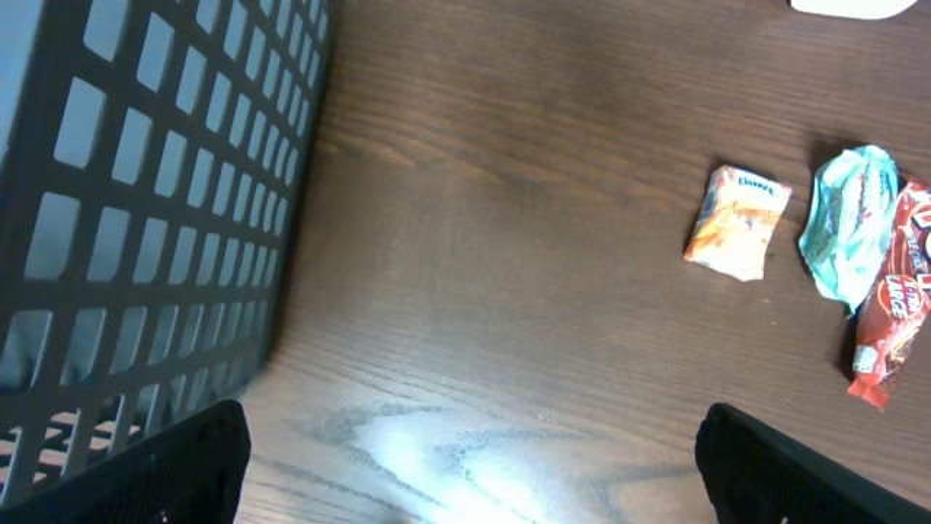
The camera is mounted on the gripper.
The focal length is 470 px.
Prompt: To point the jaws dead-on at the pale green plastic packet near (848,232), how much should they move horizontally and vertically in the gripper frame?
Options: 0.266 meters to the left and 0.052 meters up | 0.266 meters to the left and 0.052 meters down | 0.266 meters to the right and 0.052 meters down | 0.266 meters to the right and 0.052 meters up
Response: 0.266 meters to the right and 0.052 meters down

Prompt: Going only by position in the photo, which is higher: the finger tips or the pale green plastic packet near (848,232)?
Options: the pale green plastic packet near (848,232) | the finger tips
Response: the pale green plastic packet near (848,232)

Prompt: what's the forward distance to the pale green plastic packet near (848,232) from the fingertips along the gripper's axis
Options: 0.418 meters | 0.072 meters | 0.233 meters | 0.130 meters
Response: 0.233 meters

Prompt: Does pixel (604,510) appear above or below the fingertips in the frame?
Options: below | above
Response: below

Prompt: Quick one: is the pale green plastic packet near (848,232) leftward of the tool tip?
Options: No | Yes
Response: No

